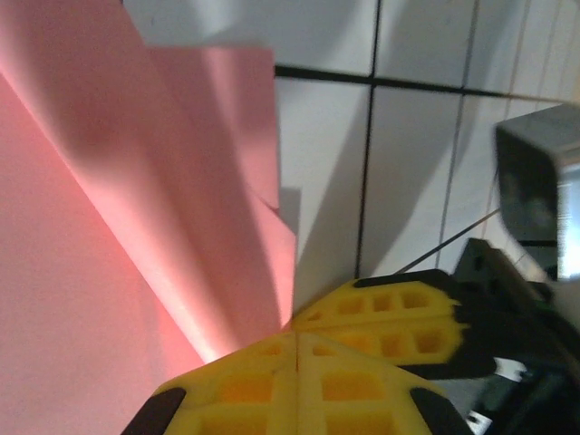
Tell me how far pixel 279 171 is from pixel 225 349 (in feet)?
0.193

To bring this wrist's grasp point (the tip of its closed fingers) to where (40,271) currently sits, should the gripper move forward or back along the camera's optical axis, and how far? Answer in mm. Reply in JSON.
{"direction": "back", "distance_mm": 19}

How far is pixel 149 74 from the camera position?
8.1 cm

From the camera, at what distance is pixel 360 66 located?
13.6cm

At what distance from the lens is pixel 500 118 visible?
0.276 meters

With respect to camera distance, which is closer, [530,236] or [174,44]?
[174,44]

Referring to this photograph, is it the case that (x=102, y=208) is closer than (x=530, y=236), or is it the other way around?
(x=102, y=208)

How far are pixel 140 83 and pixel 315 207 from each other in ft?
0.251

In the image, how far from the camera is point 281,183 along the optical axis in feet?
0.396

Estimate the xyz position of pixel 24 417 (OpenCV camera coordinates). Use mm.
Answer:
(-59, 44, 79)

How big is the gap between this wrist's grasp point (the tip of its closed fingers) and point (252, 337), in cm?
3.4

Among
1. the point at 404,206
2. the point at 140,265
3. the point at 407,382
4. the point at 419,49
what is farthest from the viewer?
the point at 404,206

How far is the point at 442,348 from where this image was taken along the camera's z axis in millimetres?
112

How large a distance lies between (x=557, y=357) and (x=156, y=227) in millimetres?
119

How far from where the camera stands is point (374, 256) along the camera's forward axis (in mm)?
180

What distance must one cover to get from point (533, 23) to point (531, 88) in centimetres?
6.0

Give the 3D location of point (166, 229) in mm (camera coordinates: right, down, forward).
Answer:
(-30, 3, 89)

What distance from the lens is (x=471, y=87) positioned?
0.220 meters

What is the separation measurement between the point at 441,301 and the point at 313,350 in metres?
0.070

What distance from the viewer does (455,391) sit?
10.2 cm

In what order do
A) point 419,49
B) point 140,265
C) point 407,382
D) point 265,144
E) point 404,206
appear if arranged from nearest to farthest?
1. point 407,382
2. point 140,265
3. point 265,144
4. point 419,49
5. point 404,206

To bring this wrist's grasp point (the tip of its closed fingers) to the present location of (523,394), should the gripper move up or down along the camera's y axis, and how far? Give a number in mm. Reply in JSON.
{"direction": "down", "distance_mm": 19}

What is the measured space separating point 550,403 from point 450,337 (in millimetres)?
33

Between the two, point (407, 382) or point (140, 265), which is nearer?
point (407, 382)

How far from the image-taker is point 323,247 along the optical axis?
0.146 metres

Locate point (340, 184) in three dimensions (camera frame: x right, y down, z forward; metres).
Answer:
(0.021, -0.014, 0.145)

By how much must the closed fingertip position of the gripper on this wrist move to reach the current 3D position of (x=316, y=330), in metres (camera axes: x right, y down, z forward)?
(0.009, 0.006, 0.037)
